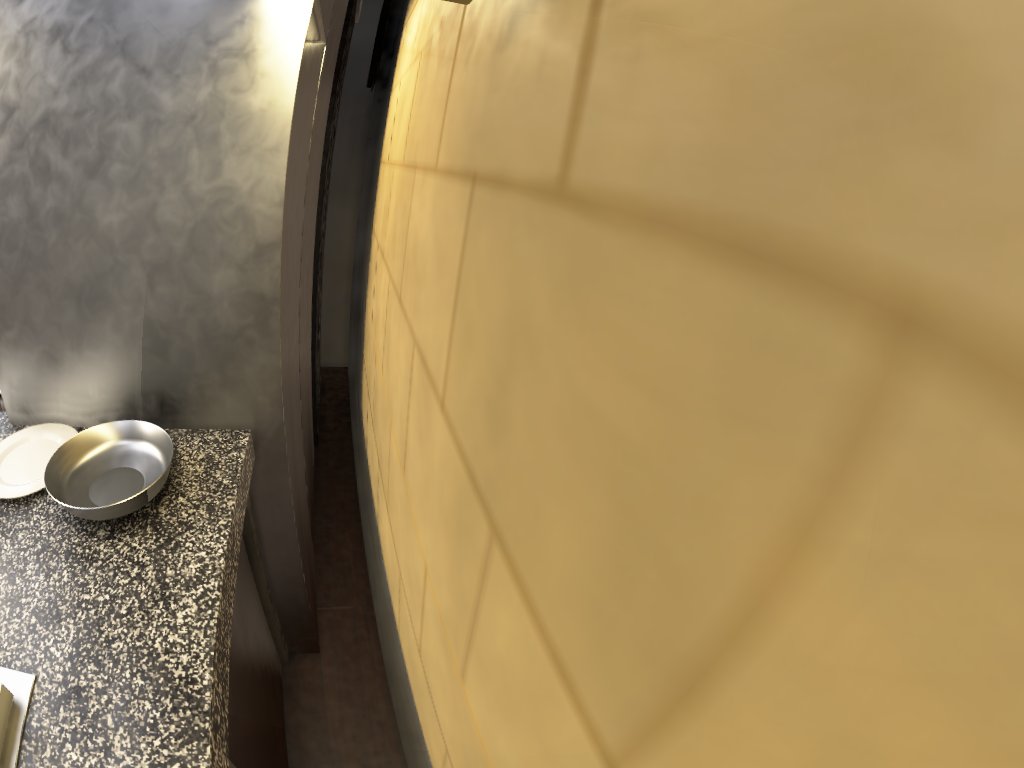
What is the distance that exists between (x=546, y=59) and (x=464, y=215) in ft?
0.359

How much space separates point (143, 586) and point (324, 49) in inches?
51.57

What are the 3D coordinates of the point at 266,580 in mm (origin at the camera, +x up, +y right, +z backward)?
(-549, -686, -1117)

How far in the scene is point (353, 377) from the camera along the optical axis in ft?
7.914

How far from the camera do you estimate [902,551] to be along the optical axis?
46mm

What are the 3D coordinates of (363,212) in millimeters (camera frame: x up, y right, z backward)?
(841, -728, -2133)

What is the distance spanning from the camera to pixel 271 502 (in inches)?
40.86

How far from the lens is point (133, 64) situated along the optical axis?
521 mm

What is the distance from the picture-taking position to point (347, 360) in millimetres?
3366

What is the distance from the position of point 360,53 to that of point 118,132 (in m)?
2.484

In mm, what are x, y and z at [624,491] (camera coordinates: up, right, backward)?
(-26, 27, -110)

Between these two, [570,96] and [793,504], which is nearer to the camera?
[793,504]

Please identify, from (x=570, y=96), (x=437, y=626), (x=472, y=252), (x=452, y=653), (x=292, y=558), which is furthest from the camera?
(x=292, y=558)

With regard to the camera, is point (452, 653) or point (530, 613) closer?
point (530, 613)

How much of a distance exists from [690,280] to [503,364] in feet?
0.353

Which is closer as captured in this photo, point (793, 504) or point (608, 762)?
point (793, 504)

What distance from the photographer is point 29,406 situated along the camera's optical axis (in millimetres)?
693

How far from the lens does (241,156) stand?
0.693 metres

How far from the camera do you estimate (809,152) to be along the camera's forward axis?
0.059m

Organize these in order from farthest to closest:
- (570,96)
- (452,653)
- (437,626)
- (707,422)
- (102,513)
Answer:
(102,513) → (437,626) → (452,653) → (570,96) → (707,422)

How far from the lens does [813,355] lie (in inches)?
2.46

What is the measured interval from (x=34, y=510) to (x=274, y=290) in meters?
0.666

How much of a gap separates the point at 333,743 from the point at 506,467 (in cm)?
148.0
